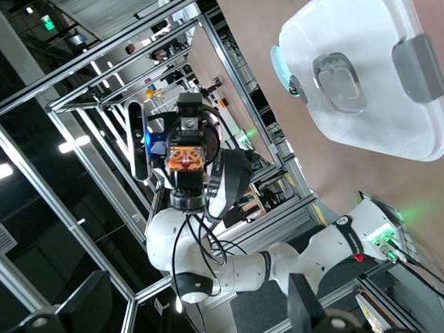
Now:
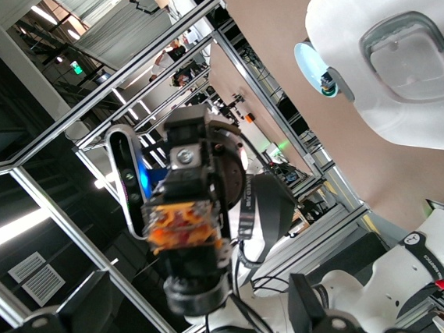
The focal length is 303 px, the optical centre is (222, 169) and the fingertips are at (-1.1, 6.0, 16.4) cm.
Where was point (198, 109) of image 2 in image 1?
[198, 96]
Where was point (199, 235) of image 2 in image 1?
[195, 165]
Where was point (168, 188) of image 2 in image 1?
[180, 138]
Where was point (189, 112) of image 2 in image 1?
[193, 97]
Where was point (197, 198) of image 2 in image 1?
[196, 145]
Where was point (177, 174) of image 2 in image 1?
[184, 132]
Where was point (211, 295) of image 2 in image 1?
[197, 200]
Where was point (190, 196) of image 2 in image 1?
[193, 144]
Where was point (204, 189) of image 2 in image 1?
[200, 141]
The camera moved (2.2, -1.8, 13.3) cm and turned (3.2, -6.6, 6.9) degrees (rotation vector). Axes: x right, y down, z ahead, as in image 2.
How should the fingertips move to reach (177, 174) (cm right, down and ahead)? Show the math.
Match in image 1: (184, 132)
Lens distortion: small
Without the rotation = (184, 132) rotated by (-3.2, 6.6, -6.9) degrees = (216, 152)
Parallax in x = 216 − 177 = 39 px
Pixels from centre = 216 − 222 = -6 px
Depth = (focal length × move right − pixels from centre × move ahead) ÷ parallax = (303 × 2.2 − (-6) × 13.3) ÷ 39 = (666.6 − (-79.8)) ÷ 39 = 746.4 ÷ 39 = 19.1 cm
Right of the camera = (x − centre x) × depth ÷ focal length = (177 − 222) × 19.1 ÷ 303 = -2.8 cm
Down from the camera = (y − centre y) × depth ÷ focal length = (174 − 169) × 19.1 ÷ 303 = 0.3 cm
From the fingertips = (right, down, depth) − fingertips = (-2.8, 0.3, 19.1) − (-1.1, 6.0, 16.4) = (-1.7, -5.7, 2.7) cm
Between the fingers? no
